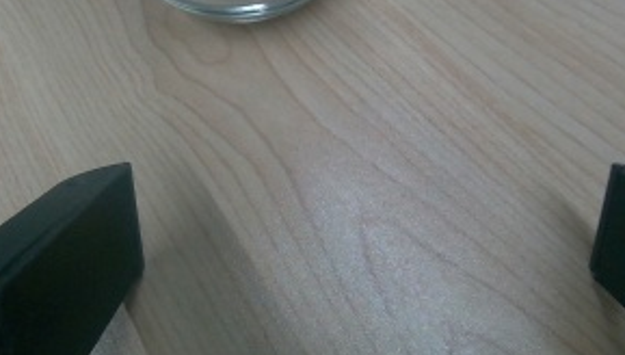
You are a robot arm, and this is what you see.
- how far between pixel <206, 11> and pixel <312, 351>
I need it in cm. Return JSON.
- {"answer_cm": 7.3}
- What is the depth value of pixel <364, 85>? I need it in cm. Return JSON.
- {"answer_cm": 10.5}
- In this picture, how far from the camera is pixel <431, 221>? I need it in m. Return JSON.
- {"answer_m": 0.092}
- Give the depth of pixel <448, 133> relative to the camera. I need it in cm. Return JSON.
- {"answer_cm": 10.0}
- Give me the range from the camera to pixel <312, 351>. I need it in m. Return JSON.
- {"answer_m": 0.083}
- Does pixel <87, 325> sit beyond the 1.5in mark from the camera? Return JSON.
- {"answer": true}
